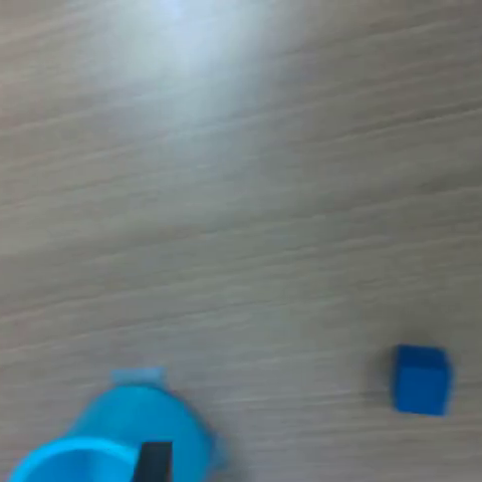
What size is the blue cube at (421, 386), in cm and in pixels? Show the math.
Real size: about 3.5 cm
Endpoints: (419, 412), (426, 346)
Size in the image = sqrt((426 - 419)^2 + (412 - 346)^2) = 66 px
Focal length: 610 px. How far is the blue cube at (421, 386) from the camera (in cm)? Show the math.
Depth = focal length * real size / size in the image = 610 * 3.5 / 66 = 32.3 cm
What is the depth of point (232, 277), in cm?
34.1
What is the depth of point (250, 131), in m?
0.320
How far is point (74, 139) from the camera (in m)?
0.338
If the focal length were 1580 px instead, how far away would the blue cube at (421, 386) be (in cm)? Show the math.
Depth = focal length * real size / size in the image = 1580 * 3.5 / 66 = 83.8 cm
